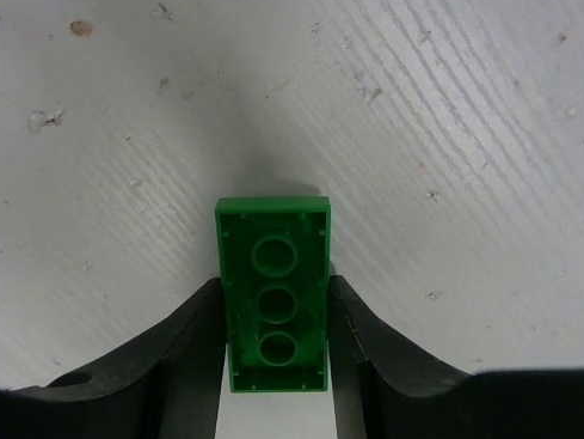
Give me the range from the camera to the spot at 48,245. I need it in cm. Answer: about 14.6 cm
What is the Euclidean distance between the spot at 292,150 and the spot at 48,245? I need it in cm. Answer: about 8.1 cm
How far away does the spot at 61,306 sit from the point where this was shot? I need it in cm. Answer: about 15.4 cm
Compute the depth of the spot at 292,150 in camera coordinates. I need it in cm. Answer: about 13.5 cm
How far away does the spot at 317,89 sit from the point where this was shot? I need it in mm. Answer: about 129 mm
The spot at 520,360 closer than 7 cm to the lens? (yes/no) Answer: no
